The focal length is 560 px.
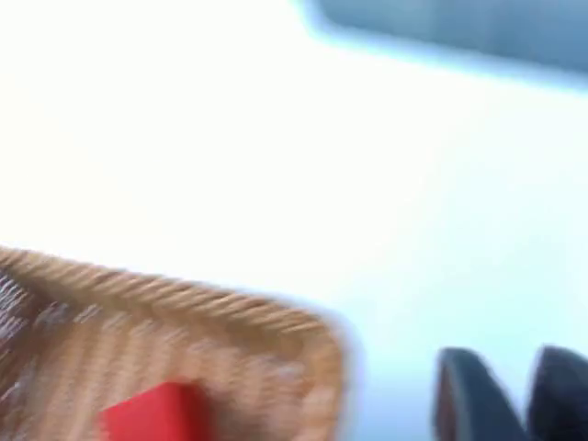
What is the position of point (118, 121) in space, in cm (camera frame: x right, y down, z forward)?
(-18.5, -12.2, 59.6)

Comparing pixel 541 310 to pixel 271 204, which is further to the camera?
pixel 271 204

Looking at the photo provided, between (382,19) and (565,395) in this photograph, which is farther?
(382,19)

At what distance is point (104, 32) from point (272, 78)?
0.23 m

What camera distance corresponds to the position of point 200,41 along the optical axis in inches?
23.39

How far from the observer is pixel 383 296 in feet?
1.51

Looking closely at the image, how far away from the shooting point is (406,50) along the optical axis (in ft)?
1.70

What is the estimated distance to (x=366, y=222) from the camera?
0.48 meters

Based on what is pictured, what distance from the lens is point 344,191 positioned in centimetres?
49.8

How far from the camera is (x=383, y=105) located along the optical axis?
1.671ft

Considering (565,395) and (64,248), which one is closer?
(565,395)

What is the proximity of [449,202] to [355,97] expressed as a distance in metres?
0.14

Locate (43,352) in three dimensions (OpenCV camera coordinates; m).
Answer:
(-0.221, 0.103, 0.501)

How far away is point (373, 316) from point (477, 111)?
0.642 feet

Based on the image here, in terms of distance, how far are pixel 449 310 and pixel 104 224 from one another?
1.125 feet

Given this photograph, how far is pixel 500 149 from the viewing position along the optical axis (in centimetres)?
46.5

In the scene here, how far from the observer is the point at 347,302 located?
469 mm
